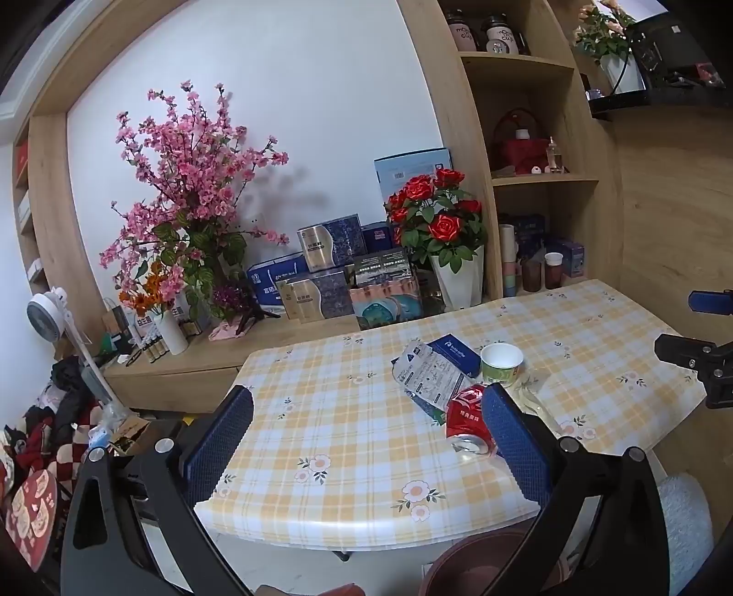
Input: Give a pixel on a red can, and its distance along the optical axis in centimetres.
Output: (467, 422), 37.9 centimeters
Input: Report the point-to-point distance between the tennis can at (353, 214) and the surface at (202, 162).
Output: no tennis can in this image
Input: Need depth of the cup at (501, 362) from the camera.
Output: 49.0 centimeters
